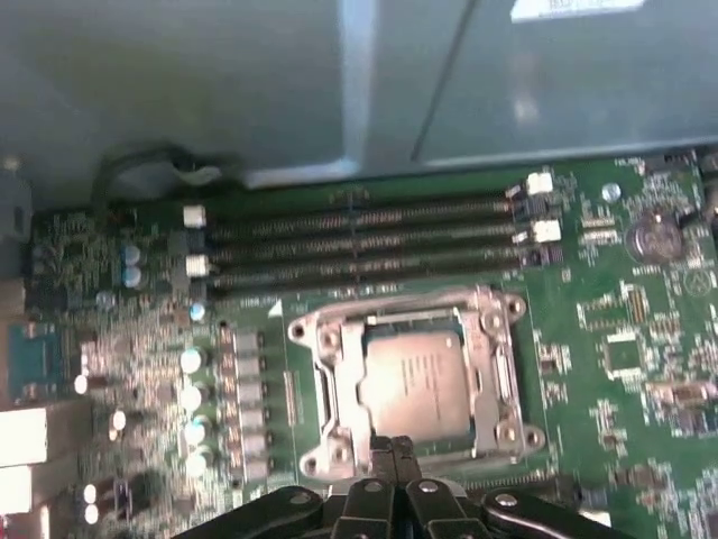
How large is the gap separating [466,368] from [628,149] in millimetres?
124

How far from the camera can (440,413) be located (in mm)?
180

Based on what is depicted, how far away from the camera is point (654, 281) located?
0.197m

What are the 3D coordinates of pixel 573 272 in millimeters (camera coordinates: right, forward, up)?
(95, 197, 1)

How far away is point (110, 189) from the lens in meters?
0.180

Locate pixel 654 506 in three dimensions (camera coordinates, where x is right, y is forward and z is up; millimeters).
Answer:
(125, 185, -98)

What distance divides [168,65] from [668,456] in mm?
236

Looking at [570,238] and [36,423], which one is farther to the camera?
[570,238]

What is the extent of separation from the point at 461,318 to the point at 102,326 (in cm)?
15.3

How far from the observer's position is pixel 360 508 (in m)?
0.094

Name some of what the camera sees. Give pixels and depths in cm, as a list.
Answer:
- cpu cover (484,337): 18.5 cm

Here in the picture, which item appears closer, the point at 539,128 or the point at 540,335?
the point at 539,128

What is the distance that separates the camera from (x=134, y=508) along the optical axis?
0.170 metres

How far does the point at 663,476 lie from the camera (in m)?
0.187

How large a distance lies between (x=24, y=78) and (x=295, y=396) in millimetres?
139

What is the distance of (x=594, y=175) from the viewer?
203mm

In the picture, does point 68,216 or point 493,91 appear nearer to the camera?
point 493,91

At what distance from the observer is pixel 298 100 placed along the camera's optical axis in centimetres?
13.7
